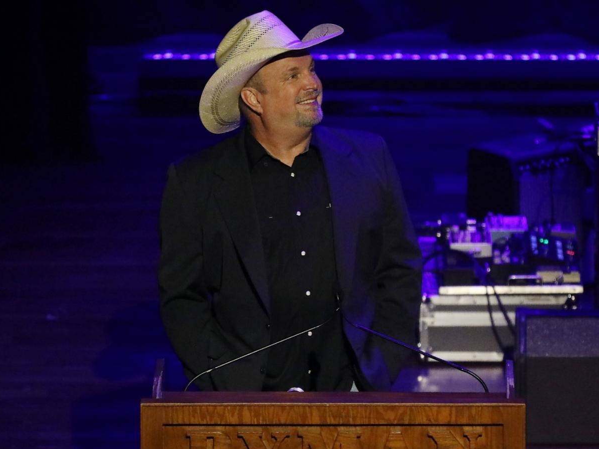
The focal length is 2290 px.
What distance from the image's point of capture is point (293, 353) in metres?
5.79

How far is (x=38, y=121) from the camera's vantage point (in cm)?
2206

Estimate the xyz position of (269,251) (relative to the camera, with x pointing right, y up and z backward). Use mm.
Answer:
(-74, -68, -5731)

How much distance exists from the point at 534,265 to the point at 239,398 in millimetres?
6894

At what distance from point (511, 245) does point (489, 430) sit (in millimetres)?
7182

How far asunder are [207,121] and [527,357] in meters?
2.68

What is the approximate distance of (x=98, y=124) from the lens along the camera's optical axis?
25588mm

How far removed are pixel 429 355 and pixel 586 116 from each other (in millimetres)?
21124

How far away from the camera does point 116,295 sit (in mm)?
13114

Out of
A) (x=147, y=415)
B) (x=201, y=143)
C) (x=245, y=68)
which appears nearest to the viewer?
(x=147, y=415)

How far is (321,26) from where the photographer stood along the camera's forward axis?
5906 millimetres

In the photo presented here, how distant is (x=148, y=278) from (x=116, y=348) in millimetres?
2447

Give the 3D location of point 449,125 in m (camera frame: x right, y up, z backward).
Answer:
(1.60, 1.06, -24.46)

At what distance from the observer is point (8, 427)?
9.36m

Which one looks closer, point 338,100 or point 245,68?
point 245,68

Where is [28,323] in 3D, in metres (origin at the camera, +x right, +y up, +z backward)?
(-1.44, -0.52, -12.18)

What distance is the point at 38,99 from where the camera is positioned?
22057mm

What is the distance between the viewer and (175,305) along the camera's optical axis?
5.79 meters

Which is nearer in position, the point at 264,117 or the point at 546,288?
the point at 264,117

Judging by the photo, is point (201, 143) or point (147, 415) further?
point (201, 143)

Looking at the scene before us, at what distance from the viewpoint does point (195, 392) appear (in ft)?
13.6

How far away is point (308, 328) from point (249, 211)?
1.11 ft

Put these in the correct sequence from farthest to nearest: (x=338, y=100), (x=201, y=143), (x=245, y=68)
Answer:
(x=338, y=100), (x=201, y=143), (x=245, y=68)
